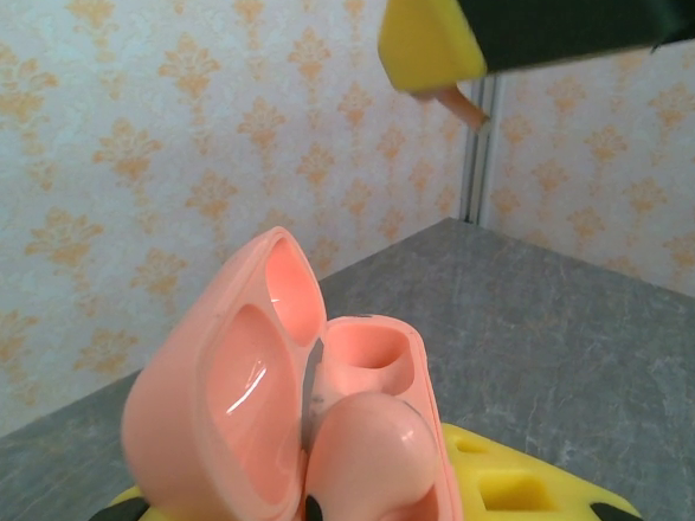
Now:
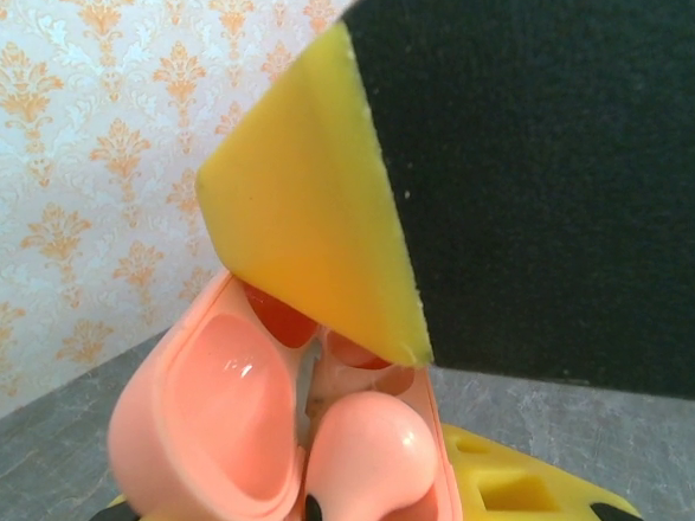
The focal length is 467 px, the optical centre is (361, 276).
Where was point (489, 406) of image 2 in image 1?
[615, 367]
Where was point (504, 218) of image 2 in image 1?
out of view
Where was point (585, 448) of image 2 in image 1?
out of view
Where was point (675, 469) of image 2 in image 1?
out of view
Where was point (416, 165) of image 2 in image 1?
out of view
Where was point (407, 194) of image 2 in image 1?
out of view
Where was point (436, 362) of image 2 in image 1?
moved
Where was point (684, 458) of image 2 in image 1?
out of view
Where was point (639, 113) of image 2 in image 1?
out of view
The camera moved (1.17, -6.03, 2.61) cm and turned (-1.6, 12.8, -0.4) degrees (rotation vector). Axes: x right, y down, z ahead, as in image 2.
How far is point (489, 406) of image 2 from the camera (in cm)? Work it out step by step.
Match in image 1: (615, 367)
Lens distortion: small
With the camera's turn undone = (615, 367) rotated by (1.6, -12.8, 0.4) degrees = (491, 347)
Parallax in y = 347 - 406 = -59 px
Pixels from centre = 347 - 276 = 71 px
Depth = (focal length * move down - pixels from centre * move ahead) / parallax = (467 * (-6.03) - 71 * 2.61) / (-59) = (-2816.01 - 185.31) / (-59) = -3001.32 / (-59) = 50.9 cm
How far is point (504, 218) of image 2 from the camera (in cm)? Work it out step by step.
Match in image 1: out of view, so can't triangulate
Depth: about 4.2 cm
